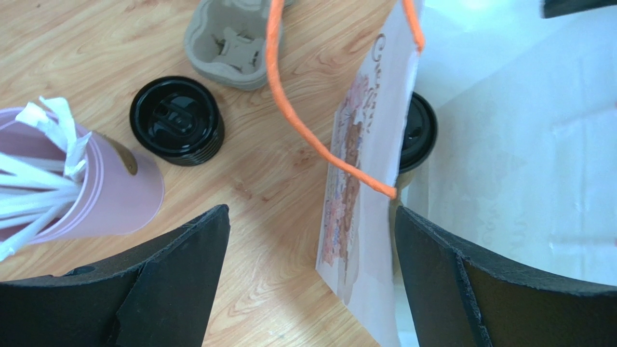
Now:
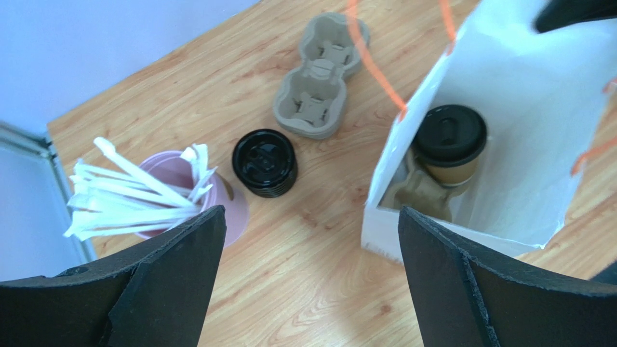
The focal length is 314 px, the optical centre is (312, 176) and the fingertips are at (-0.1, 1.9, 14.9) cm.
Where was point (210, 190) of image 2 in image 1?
[90, 163]
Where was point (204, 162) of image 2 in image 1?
[70, 127]
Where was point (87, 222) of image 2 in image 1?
out of view
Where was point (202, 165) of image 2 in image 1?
[69, 130]
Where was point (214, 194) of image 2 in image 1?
[100, 169]
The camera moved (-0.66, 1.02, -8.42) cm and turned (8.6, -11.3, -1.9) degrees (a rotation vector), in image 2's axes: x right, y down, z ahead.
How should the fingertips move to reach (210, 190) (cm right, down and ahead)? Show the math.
Match in image 1: (90, 163)
Lens distortion: small
Without the rotation = (90, 163) rotated by (-8.6, 11.3, 1.9) degrees = (172, 204)
Shift in x = 172 - 210 = -38 px
Pixels from centre = 172 - 312 = -140 px
Depth = (focal length * move right - pixels from centre * move ahead) / shift = (314 * (-0.66) - (-140) * (-8.42)) / (-38) = (-207.24 - 1178.8) / (-38) = -1386.04 / (-38) = 36.5 cm
Right of the camera = (x - centre x) * depth / focal length = (210 - 312) * 36.5 / 314 = -11.9 cm
Down from the camera = (y - centre y) * depth / focal length = (190 - 176) * 36.5 / 314 = 1.6 cm
From the fingertips = (right, down, depth) - fingertips = (-11.9, 1.6, 36.5) - (-0.1, 1.9, 14.9) = (-11.8, -0.3, 21.6) cm
Would the fingertips close on that exact spot? no
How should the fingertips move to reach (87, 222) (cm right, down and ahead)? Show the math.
Match in image 1: out of view, so can't triangulate
Estimated depth: about 28.7 cm
Right of the camera: about -20.9 cm
Down from the camera: about 4.3 cm
From the fingertips = (right, down, depth) - fingertips = (-20.9, 4.3, 28.7) - (-0.1, 1.9, 14.9) = (-20.8, 2.4, 13.8) cm
Would the fingertips close on that exact spot? no
